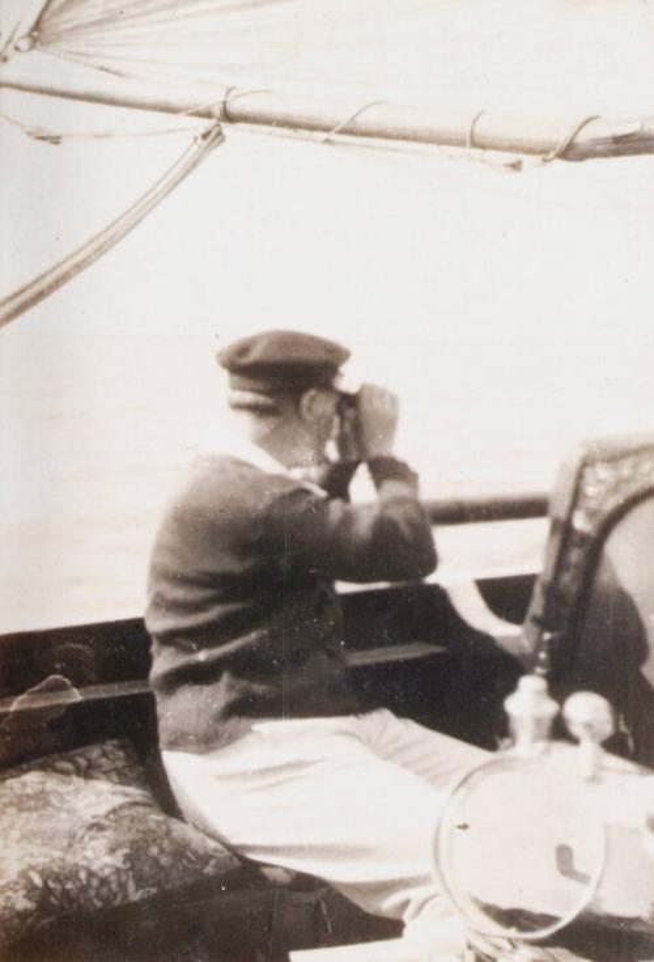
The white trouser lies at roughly 255 centimeters from the camera.
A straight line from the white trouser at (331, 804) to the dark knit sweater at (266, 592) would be 38 centimeters long.
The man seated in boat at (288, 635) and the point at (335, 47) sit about 105 centimeters from each other.
